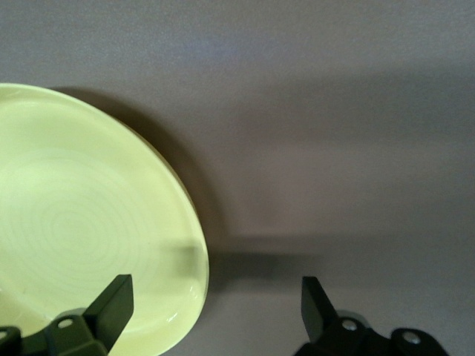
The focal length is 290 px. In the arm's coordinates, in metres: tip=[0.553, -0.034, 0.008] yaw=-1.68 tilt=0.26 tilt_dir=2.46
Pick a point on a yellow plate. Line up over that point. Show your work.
Yellow plate: pixel (96, 208)
Spot straight below the gripper: (223, 271)
Gap right in the image ≈ -0.073 m
Gap up in the image ≈ 0.040 m
Image right, in the arm's axes = (cos(yaw), sin(yaw)) = (cos(-1.68), sin(-1.68)) = (-0.109, -0.994)
Image up, in the arm's axes = (-sin(yaw), cos(yaw)) = (0.994, -0.109)
Move = gap right * image right + gap up * image up = -0.073 * (-0.109, -0.994) + 0.040 * (0.994, -0.109) = (0.048, 0.068) m
Target = tip + move = (0.553, -0.034) + (0.048, 0.068) = (0.601, 0.034) m
Distance to move = sqrt(0.048^2 + 0.068^2) = 0.083 m
Already lined up (within 0.02 m)? 0.083 >= 0.02, so no
